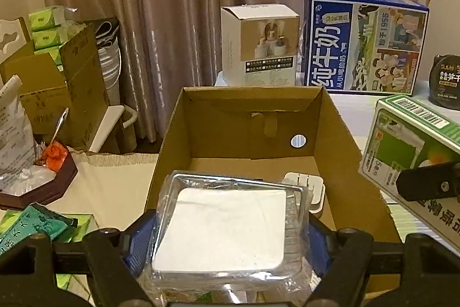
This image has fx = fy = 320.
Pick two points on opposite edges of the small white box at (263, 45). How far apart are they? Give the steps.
Actual span ≈ 16.9 cm
Opposite edges: (221, 45), (297, 45)
Apparent span = 297 − 221 = 76 px
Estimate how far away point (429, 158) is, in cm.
15.6
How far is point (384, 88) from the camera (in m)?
0.70
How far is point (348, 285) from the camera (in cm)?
6.8
